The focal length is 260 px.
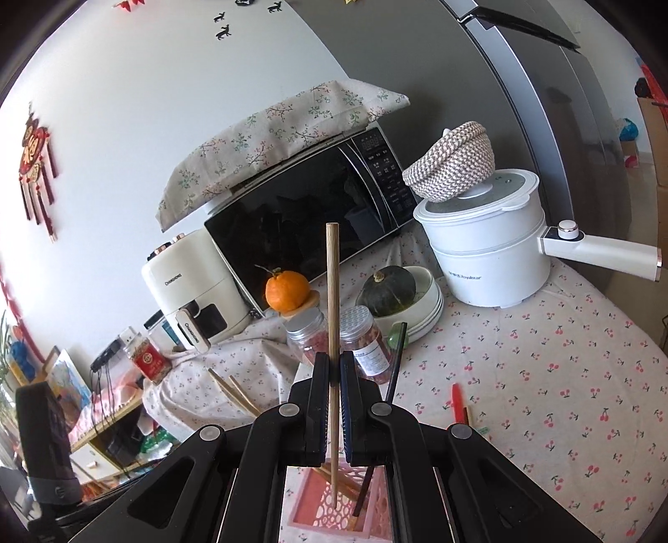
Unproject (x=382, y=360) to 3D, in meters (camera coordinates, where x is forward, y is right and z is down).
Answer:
(0.366, 0.068, 0.098)

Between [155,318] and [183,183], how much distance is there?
0.452 metres

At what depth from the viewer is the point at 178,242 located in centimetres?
53.0

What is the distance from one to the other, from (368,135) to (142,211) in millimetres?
785

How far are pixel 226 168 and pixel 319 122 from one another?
8.36 inches

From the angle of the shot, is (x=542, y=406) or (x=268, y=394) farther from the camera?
(x=268, y=394)

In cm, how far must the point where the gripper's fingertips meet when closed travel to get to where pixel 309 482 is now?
15.3

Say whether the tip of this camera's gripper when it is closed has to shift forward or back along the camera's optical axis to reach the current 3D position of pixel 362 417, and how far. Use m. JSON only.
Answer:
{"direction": "back", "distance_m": 0.053}

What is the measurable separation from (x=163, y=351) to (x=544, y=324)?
91.8 centimetres

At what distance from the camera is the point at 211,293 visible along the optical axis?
0.583 meters

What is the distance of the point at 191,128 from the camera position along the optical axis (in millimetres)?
648

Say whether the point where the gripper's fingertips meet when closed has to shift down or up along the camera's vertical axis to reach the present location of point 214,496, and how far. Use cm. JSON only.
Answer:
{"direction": "down", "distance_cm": 1.8}

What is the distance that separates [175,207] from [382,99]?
481 mm

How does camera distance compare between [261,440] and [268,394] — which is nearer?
[261,440]

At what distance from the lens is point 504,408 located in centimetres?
23.6

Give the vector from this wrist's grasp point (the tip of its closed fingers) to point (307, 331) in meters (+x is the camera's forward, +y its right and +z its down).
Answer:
(0.221, -0.041, 0.015)

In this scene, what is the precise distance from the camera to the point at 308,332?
1.151ft

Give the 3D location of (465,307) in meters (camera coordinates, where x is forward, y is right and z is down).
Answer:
(0.422, 0.233, 0.025)

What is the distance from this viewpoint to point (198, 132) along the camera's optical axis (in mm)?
661

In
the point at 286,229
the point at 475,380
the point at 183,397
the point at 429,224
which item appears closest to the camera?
the point at 475,380

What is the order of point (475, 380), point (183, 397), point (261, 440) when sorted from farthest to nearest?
1. point (183, 397)
2. point (475, 380)
3. point (261, 440)

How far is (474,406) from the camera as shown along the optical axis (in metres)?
0.264

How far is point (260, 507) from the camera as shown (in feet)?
0.131

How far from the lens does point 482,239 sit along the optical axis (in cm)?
31.0

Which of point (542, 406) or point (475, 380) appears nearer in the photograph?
point (542, 406)

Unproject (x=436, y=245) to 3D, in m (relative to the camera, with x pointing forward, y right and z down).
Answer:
(0.388, 0.162, -0.078)

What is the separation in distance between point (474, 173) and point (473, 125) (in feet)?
0.270
